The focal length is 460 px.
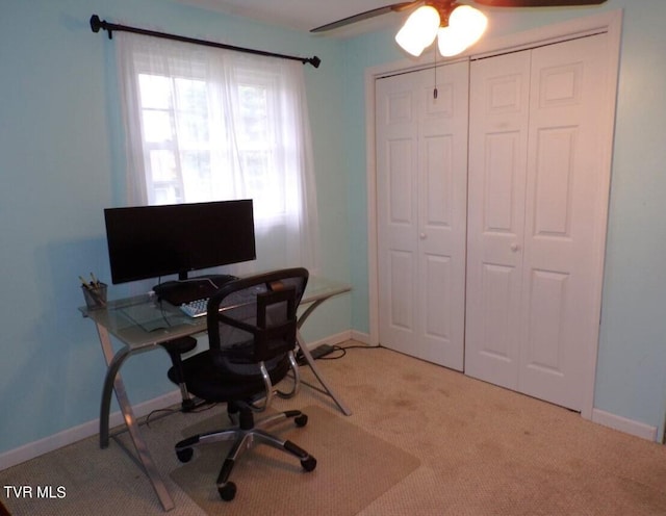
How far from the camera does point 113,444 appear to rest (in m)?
2.45

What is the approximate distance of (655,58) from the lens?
2.13m

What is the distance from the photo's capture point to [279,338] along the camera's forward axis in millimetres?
2066

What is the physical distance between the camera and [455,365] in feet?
10.5

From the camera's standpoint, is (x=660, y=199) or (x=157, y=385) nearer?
(x=660, y=199)

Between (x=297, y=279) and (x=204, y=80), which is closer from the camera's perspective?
(x=297, y=279)

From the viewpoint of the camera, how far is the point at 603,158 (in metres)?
2.35

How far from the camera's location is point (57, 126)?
7.39 feet

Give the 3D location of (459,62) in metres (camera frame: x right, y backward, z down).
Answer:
(0.79, -2.86, -1.21)

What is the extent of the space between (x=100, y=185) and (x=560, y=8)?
2555 millimetres

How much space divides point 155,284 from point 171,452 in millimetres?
904

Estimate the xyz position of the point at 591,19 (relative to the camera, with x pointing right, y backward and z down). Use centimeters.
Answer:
(128, -228, -118)

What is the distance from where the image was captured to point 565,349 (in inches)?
104

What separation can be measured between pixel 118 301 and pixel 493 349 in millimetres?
2276

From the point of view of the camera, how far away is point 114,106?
241cm

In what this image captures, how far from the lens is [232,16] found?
9.21 feet

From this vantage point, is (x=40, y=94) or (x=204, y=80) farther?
(x=204, y=80)

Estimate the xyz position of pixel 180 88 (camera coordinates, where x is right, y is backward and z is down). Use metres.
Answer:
(-0.85, -2.57, -0.94)

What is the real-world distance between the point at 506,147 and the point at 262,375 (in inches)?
75.5

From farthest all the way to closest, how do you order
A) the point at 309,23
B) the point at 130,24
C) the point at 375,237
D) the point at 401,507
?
the point at 375,237, the point at 309,23, the point at 130,24, the point at 401,507

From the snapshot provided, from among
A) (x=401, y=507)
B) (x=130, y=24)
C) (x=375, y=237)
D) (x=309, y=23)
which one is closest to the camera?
(x=401, y=507)

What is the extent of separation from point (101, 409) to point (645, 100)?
307 centimetres

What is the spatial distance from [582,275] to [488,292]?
0.58 metres
